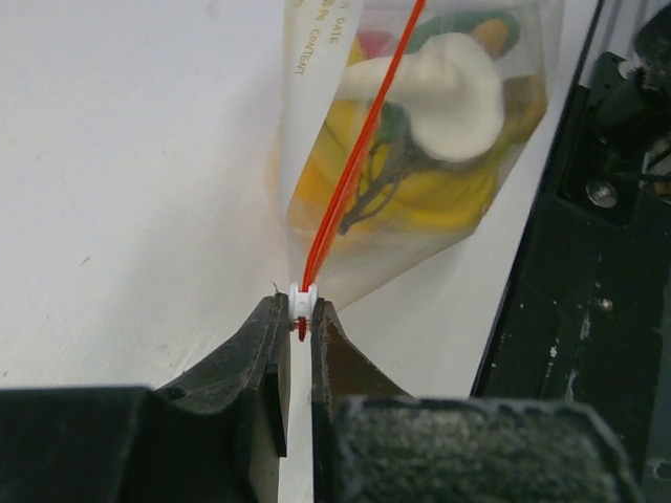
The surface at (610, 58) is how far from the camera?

48.7 cm

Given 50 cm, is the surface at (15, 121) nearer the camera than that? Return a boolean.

true

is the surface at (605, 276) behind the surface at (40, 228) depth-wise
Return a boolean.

true

